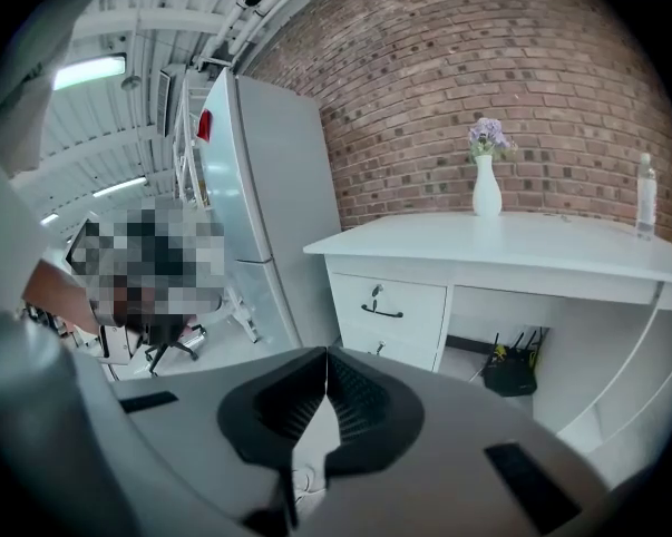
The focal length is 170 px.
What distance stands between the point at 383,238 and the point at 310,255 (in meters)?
0.498

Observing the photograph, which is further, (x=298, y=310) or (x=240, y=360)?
(x=240, y=360)

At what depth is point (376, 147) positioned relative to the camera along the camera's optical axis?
28.99 inches

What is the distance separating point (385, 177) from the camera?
77.9 cm

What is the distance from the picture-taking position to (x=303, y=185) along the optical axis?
0.741 metres

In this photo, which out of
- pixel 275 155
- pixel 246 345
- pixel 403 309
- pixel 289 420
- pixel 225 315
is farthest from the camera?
pixel 225 315

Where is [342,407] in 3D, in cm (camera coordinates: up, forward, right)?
(-8.0, 8.1, 0.5)

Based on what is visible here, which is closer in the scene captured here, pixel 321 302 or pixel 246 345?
pixel 321 302

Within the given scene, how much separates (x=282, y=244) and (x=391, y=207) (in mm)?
573

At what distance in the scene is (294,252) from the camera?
0.736m

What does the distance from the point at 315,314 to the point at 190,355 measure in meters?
1.217

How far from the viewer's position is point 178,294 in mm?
136

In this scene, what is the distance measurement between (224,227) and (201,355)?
1.096m

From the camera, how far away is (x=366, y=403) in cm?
6.5

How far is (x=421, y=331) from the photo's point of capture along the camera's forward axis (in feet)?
1.218

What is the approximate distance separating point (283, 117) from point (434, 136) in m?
0.677

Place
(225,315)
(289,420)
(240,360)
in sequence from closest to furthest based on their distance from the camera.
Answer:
(289,420)
(240,360)
(225,315)

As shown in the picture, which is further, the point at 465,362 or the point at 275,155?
the point at 465,362

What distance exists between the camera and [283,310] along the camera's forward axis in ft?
2.333

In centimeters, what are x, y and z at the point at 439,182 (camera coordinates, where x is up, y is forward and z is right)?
(38.0, 63.8, 46.3)

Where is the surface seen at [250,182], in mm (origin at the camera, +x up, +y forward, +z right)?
(318, 537, -314)

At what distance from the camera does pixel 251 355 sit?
1.067 meters

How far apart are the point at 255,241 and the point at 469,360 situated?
3.871 feet
